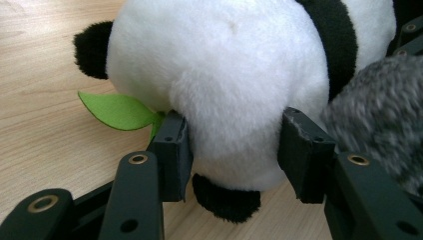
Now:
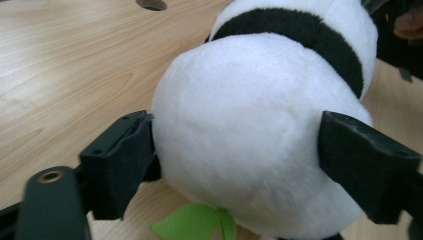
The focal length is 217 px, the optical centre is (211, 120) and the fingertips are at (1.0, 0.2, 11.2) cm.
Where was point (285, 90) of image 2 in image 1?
[237, 7]
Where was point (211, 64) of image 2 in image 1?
out of view
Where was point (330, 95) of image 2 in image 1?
[288, 39]
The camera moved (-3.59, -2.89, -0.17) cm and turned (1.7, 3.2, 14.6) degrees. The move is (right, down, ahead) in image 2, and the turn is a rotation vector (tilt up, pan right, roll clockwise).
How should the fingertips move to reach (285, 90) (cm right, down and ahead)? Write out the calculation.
Match in image 1: (237, 7)
Lens distortion: small
Without the rotation = (237, 7) rotated by (-1.7, -3.2, -14.6) degrees = (197, 14)
Disparity in x = 197 - 285 = -88 px
Pixels from centre = 197 - 211 = -14 px
Depth = (focal length * move right - pixels from centre * move ahead) / disparity = (217 * (-3.59) - (-14) * (-0.17)) / (-88) = (-779.03 - 2.38) / (-88) = -781.41 / (-88) = 8.9 cm
Right of the camera = (x - centre x) * depth / focal length = (285 - 211) * 8.9 / 217 = 3.0 cm
Down from the camera = (y - centre y) * depth / focal length = (90 - 120) * 8.9 / 217 = -1.2 cm
From the fingertips = (right, down, depth) - fingertips = (3.0, -1.2, 8.9) - (1.0, 0.2, 11.2) = (2.0, -1.4, -2.3) cm
Between the fingers? no
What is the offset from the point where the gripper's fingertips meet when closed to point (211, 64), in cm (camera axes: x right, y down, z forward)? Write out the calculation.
Match in image 1: out of view, so can't triangulate
Depth by eye ≈ 9.6 cm
Right of the camera = (x - centre x) * depth / focal length = (211 - 211) * 9.6 / 217 = 0.0 cm
Down from the camera = (y - centre y) * depth / focal length = (64 - 120) * 9.6 / 217 = -2.5 cm
From the fingertips = (right, down, depth) - fingertips = (0.0, -2.5, 9.6) - (1.0, 0.2, 11.2) = (-1.0, -2.7, -1.6) cm
Between the fingers? no
